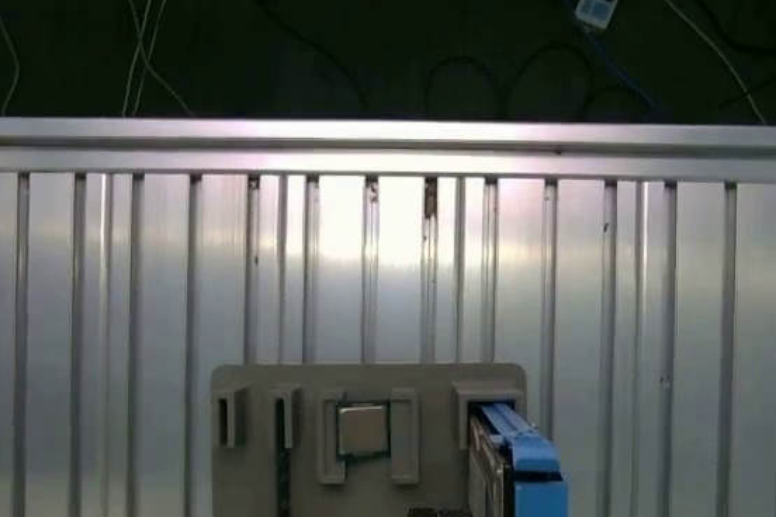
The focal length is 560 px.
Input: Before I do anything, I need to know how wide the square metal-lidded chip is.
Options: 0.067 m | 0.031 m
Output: 0.031 m
